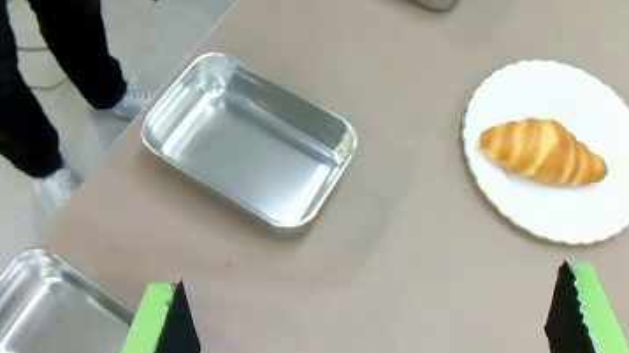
Test: the bread width greater than 6 inches?
A. No B. Yes

A

The round white scalloped plate is how far from the camera?
A. 85.8 inches B. 48.6 inches C. 27.5 inches D. 15.6 inches

C

How far is the round white scalloped plate at column 563, row 93 to the bread at column 536, row 148?
A. 17.2 inches B. 8.7 inches C. 33.9 inches D. 4.4 inches

D

